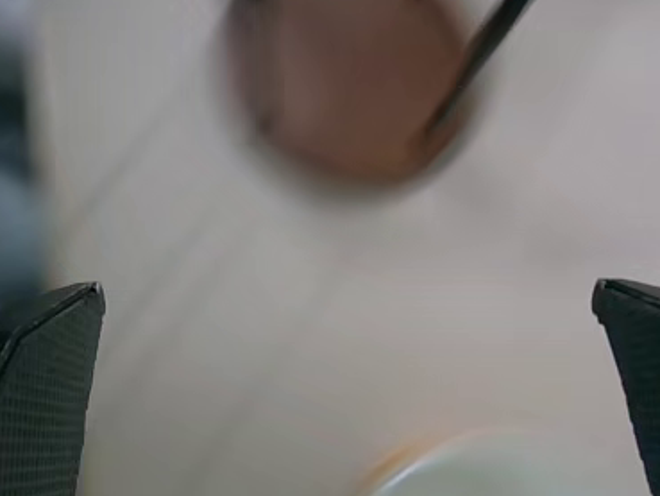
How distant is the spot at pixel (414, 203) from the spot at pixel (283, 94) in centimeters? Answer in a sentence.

As the crow flies, the spot at pixel (283, 94) to the spot at pixel (414, 203) is 6.8 centimeters.

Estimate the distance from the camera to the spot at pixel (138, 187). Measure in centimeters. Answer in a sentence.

The estimated depth of the spot at pixel (138, 187) from the camera is 27.5 centimeters.

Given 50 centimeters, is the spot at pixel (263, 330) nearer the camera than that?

yes

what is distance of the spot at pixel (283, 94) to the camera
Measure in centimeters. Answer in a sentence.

The spot at pixel (283, 94) has a depth from the camera of 28.0 centimeters.

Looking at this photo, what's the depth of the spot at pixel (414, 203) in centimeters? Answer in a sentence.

Seen from the camera, the spot at pixel (414, 203) lies at a depth of 28.2 centimeters.

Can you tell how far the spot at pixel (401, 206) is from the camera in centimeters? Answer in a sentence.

In this image, the depth of the spot at pixel (401, 206) is roughly 28.2 centimeters.

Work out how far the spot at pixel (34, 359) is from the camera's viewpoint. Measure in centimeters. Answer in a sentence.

The spot at pixel (34, 359) has a depth from the camera of 7.6 centimeters.

